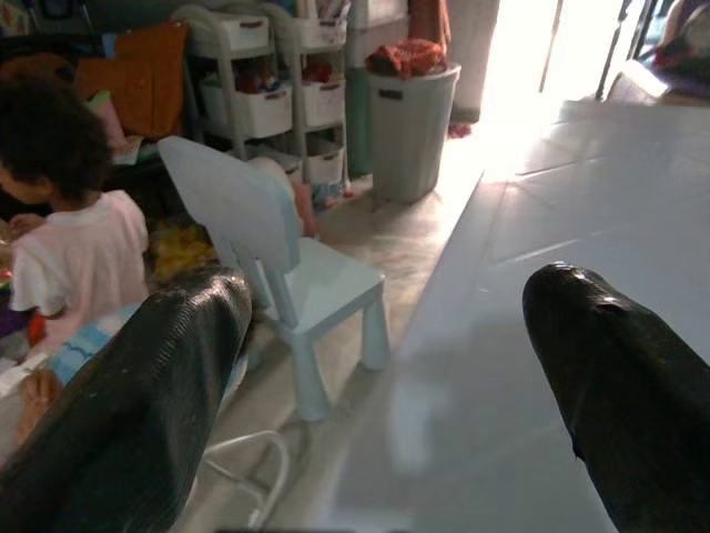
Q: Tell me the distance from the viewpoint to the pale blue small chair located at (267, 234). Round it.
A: roughly 73 cm
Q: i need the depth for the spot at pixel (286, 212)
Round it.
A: roughly 68 cm
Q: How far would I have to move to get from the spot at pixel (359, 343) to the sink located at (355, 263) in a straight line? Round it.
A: no sink in this image
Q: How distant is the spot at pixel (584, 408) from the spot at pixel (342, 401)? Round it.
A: roughly 99 cm
